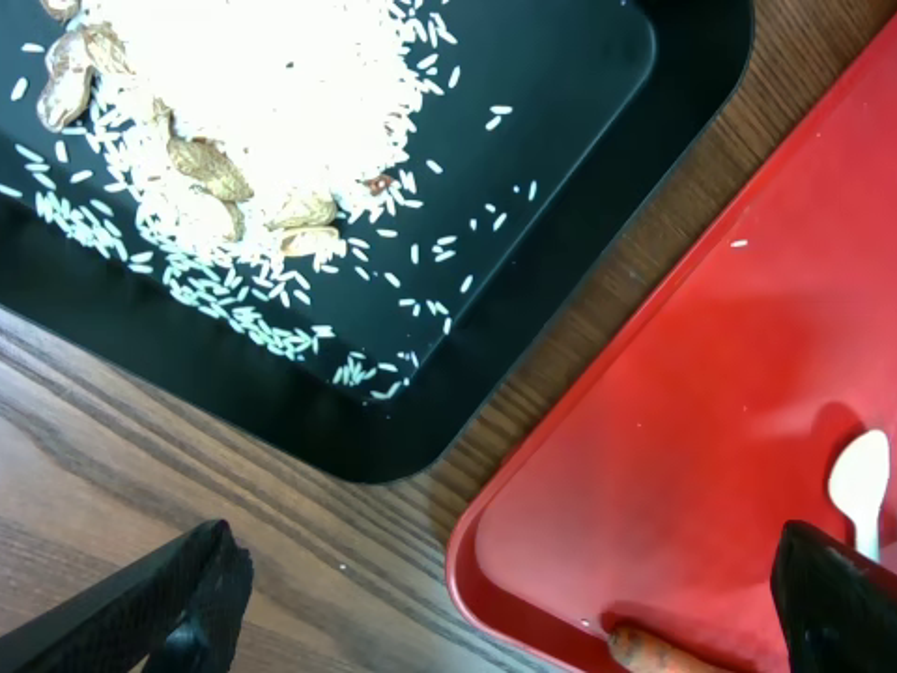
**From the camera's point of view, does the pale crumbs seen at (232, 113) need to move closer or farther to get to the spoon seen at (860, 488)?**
farther

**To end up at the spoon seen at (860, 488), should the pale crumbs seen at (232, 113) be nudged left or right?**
right

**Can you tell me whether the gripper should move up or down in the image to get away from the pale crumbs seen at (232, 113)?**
down

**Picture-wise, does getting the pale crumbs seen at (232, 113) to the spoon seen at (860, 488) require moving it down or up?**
down

